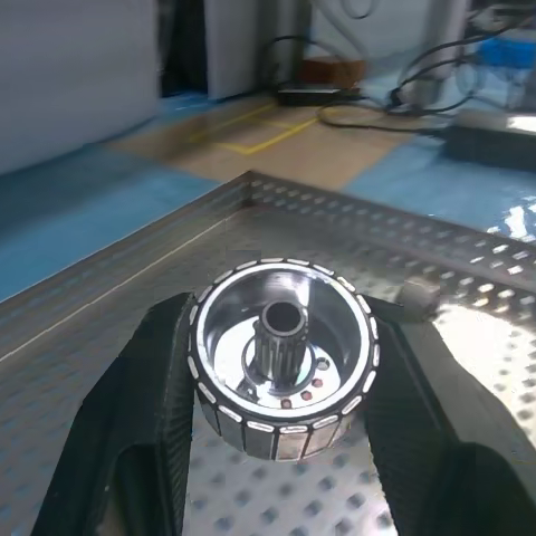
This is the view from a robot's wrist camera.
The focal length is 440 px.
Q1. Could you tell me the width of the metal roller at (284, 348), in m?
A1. 0.035

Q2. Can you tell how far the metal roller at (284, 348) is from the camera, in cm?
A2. 8.3

